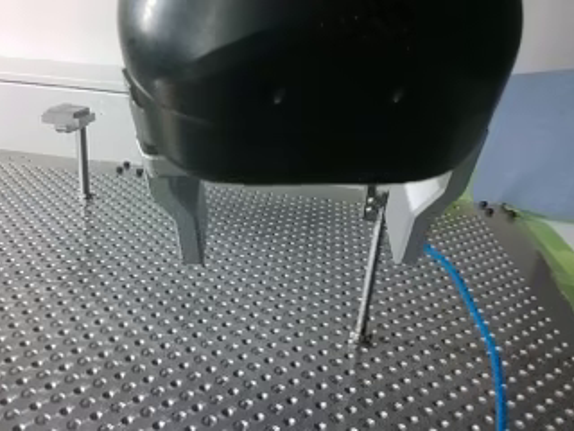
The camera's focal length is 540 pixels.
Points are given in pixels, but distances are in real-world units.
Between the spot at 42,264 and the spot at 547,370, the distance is 445 millimetres.
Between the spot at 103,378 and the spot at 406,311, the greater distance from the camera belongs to the spot at 406,311.
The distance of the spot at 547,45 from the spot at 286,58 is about 1436 millimetres.
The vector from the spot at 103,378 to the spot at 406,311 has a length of 266 millimetres.
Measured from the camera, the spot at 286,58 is 76 millimetres away.
